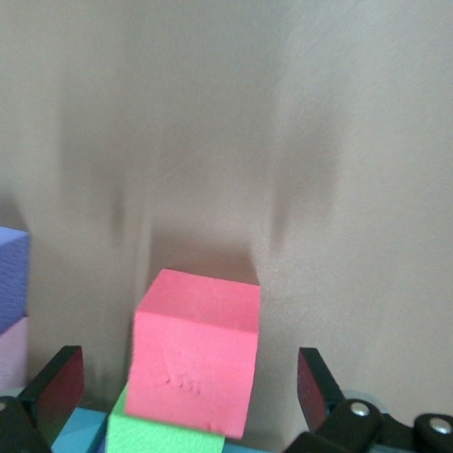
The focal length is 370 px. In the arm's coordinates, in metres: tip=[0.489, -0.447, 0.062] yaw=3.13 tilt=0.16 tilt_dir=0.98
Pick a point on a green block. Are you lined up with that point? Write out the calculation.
Green block: at (131, 434)
Spot straight below the gripper: (193, 355)
Offset right in the picture ≈ -0.032 m
Offset up in the picture ≈ -0.045 m
Picture right, in the arm's axes = (cos(yaw), sin(yaw)) = (cos(3.13), sin(3.13)) = (-1.000, 0.012)
Picture up, in the arm's axes = (-sin(yaw), cos(yaw)) = (-0.012, -1.000)
Move = offset right · picture right + offset up · picture up = -0.032 · (-1.000, 0.012) + (-0.045) · (-0.012, -1.000) = (0.033, 0.045) m
New position = tip + move = (0.489, -0.447) + (0.033, 0.045) = (0.522, -0.402) m
Length of the move = √(0.033² + 0.045²) = 0.056 m
Lined up (within 0.02 m)? 0.056 ≥ 0.02, so no
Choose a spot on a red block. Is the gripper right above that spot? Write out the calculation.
Red block: at (196, 323)
Spot straight below the gripper: (193, 355)
Offset right in the picture ≈ 0.003 m
Offset up in the picture ≈ 0.017 m
Picture right, in the arm's axes = (cos(yaw), sin(yaw)) = (cos(3.13), sin(3.13)) = (-1.000, 0.012)
Picture up, in the arm's axes = (-sin(yaw), cos(yaw)) = (-0.012, -1.000)
Move = offset right · picture right + offset up · picture up = 0.003 · (-1.000, 0.012) + 0.017 · (-0.012, -1.000) = (-0.003, -0.017) m
New position = tip + move = (0.489, -0.447) + (-0.003, -0.017) = (0.486, -0.464) m
Length of the move = √((-0.003)² + (-0.017)²) = 0.017 m
Lined up (within 0.02 m)? 0.017 < 0.02, so yes
